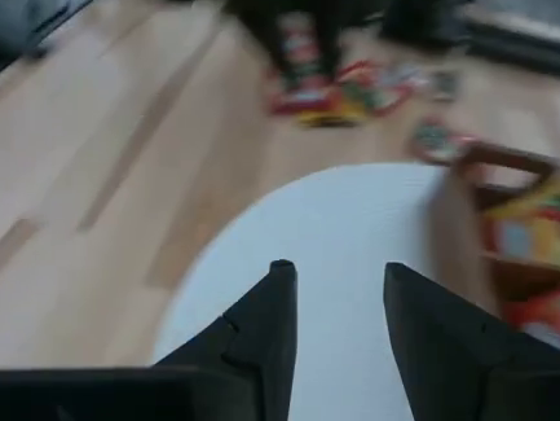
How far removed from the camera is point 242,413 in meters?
0.05

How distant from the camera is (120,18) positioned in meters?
0.44

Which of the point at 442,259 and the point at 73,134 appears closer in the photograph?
the point at 442,259

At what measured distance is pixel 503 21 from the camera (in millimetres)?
549

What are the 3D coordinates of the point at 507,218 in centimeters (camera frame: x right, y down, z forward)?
(15.4, 0.5, 27.5)

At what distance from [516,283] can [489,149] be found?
0.283 feet

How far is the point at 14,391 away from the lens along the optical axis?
3.6cm

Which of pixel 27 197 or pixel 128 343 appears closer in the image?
pixel 128 343

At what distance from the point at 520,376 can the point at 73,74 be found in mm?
395

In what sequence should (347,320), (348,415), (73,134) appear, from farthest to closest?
(73,134) > (347,320) > (348,415)

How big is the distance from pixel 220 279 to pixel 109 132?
15.5cm

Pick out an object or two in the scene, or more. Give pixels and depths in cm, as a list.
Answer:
- disc [326, 241]: 27.3 cm
- box [559, 250]: 23.9 cm

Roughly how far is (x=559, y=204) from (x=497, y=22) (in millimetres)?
393

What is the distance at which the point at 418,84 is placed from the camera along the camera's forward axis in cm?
42.7

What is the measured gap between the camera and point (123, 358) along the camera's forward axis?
0.696 feet

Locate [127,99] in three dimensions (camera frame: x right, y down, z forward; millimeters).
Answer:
(-125, -91, 350)

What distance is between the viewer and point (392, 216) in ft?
0.98

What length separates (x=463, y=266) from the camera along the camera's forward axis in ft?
0.75
